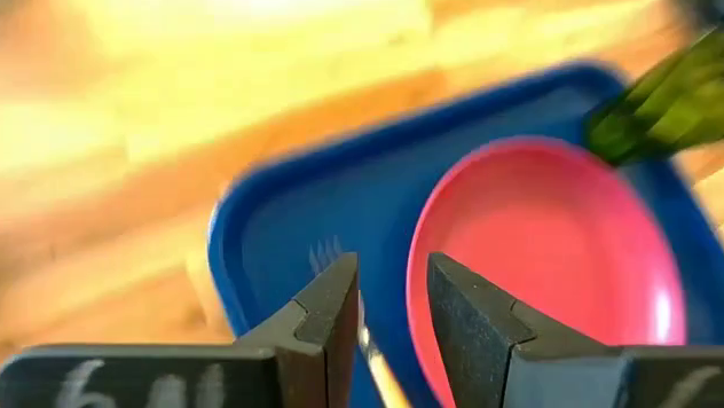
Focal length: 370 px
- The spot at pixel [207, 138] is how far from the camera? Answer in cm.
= 28.8
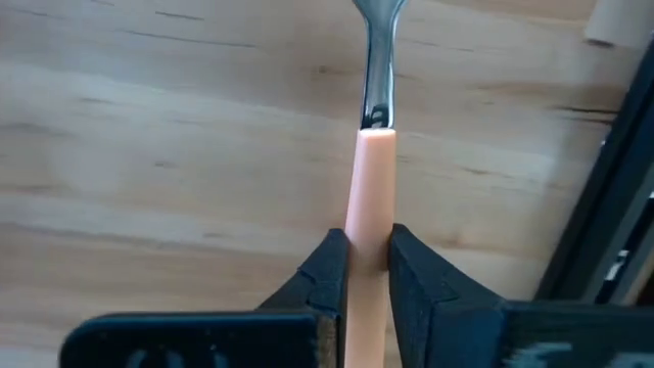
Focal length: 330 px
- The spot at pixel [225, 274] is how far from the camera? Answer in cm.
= 13.8
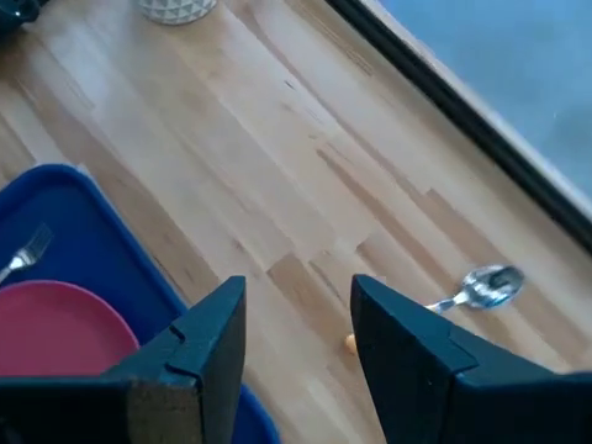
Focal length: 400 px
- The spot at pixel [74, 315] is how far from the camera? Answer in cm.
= 43.0
